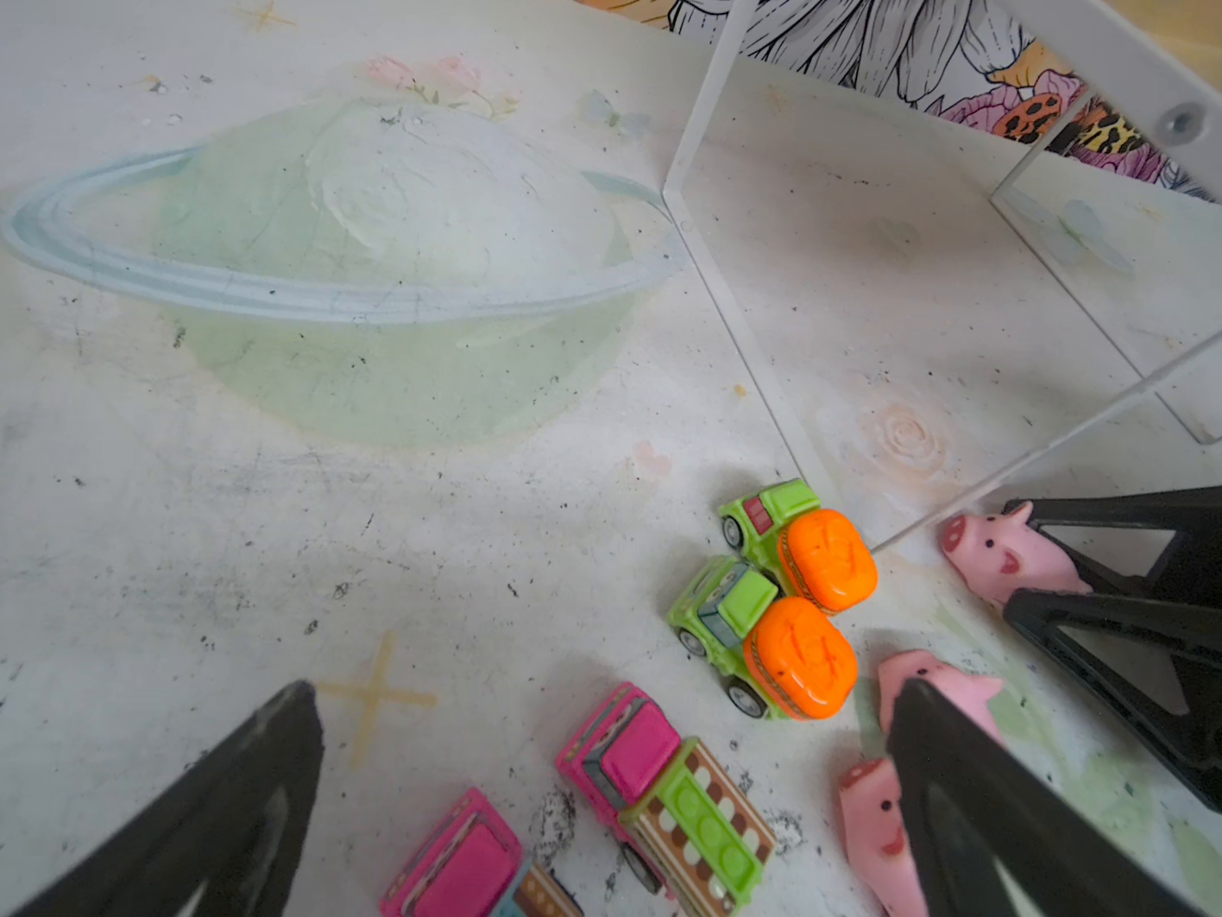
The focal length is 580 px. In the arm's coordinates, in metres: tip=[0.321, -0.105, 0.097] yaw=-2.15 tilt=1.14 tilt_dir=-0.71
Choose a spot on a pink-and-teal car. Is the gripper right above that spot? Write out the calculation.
Pink-and-teal car: pixel (466, 878)
Where the gripper would land: (516, 782)
Error right in the picture ≈ -0.013 m
Error up in the picture ≈ -0.018 m
Picture right, in the arm's axes = (cos(yaw), sin(yaw)) = (cos(-2.15), sin(-2.15)) = (-0.547, -0.837)
Picture up, in the arm's axes = (-sin(yaw), cos(yaw)) = (0.837, -0.547)
Move = error right × picture right + error up × picture up = -0.013 × (-0.547, -0.837) + (-0.018) × (0.837, -0.547) = (-0.008, 0.021) m
New position = tip + move = (0.321, -0.105) + (-0.008, 0.021) = (0.313, -0.084) m
Distance to move = √((-0.008)² + 0.021²) = 0.022 m
Lined up (within 0.02 m)? 0.022 ≥ 0.02, so no
